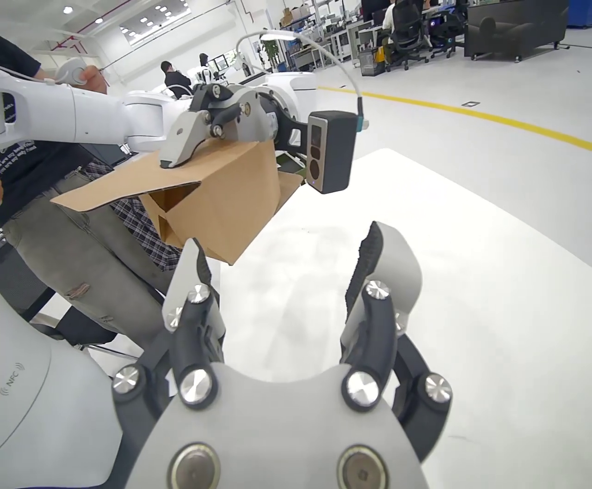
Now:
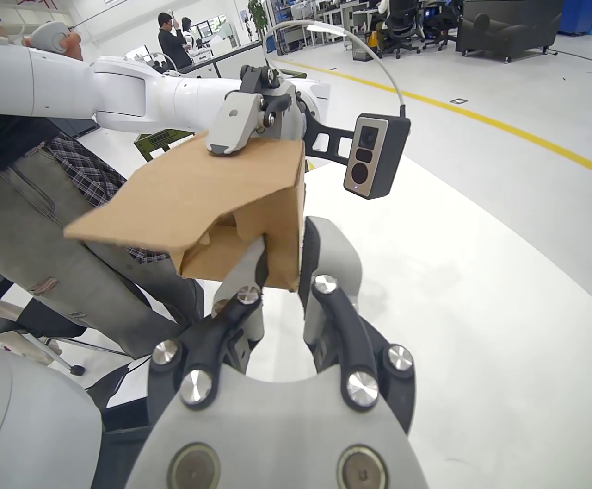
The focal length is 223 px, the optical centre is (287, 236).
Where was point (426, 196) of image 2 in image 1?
[425, 192]
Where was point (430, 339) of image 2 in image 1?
[428, 324]
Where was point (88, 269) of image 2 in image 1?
[117, 276]
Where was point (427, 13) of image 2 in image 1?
[432, 23]
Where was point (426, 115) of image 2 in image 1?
[435, 120]
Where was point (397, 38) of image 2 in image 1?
[404, 50]
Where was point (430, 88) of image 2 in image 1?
[440, 94]
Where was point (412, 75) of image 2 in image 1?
[421, 84]
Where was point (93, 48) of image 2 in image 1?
[121, 86]
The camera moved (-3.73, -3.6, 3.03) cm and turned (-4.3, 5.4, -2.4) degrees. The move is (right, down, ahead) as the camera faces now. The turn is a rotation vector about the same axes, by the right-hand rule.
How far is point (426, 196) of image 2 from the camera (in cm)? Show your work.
Same point in image 1: (425, 192)
Lens distortion: too large to triangulate
Depth by eye ~ 47.4 cm
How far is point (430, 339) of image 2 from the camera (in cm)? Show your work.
Same point in image 1: (428, 324)
Lens distortion: too large to triangulate
Depth by eye ~ 30.6 cm
